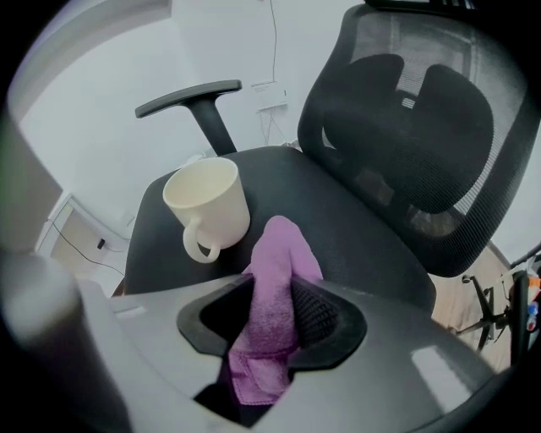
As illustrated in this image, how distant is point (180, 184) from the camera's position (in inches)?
5.06

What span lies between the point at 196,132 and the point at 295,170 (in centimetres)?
77.7

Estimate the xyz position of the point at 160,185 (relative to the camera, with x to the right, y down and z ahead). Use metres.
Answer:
(-0.264, -0.066, 0.236)

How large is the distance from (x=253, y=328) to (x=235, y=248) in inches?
3.86

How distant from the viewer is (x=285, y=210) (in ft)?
0.64

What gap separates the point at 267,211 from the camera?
0.19m

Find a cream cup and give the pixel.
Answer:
[207,203]

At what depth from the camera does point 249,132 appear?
867 mm

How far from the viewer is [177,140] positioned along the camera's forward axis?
1.957 ft

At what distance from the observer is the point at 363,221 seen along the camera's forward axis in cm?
18.6

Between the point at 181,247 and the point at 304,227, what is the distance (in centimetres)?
18.1

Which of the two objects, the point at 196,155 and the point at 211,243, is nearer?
the point at 211,243

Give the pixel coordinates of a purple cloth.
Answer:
(281, 279)

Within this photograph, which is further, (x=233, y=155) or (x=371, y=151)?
(x=233, y=155)

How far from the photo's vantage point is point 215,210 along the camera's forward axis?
0.11 metres

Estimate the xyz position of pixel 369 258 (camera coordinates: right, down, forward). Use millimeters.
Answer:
(135, 63, 149)

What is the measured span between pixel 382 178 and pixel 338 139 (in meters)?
0.12

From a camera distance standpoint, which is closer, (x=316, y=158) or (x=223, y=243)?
(x=223, y=243)

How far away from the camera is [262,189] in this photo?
0.724ft
